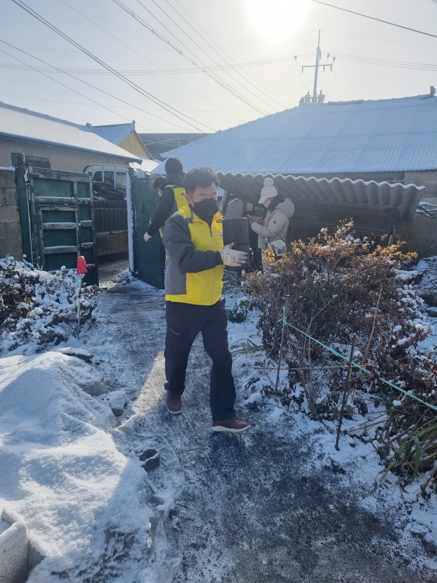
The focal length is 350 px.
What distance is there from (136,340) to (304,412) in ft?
7.22

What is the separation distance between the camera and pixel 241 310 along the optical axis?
4.63 meters

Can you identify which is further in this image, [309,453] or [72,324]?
[72,324]

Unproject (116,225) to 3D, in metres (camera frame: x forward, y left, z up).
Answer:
(8.85, 2.59, 1.69)

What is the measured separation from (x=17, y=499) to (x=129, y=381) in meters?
1.71

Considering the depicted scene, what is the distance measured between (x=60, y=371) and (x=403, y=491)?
7.35ft

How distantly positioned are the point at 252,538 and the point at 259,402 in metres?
1.20

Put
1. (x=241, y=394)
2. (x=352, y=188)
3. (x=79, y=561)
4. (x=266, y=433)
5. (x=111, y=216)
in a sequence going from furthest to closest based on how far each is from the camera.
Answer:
(x=111, y=216), (x=352, y=188), (x=241, y=394), (x=266, y=433), (x=79, y=561)

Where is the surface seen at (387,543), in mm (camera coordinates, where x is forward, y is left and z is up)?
(1712, -834, -1238)

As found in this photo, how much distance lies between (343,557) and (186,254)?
1.80 metres

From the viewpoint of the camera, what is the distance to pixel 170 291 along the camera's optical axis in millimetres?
2486

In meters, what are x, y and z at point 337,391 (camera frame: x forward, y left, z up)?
(2.59, -0.89, -0.74)

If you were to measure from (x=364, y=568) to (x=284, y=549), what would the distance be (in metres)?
0.36

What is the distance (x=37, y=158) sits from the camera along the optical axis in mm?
13084

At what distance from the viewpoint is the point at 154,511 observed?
1735 millimetres

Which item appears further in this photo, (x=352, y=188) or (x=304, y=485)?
(x=352, y=188)

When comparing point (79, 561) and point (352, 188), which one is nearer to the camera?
point (79, 561)

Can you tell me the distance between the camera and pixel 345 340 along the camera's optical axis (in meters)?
2.97

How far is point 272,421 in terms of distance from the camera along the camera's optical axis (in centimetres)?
264

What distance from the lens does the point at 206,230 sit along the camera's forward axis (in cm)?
242

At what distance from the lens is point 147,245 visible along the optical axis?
6447mm

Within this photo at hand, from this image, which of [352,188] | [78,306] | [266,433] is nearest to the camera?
[266,433]

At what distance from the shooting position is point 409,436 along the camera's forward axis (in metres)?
2.06
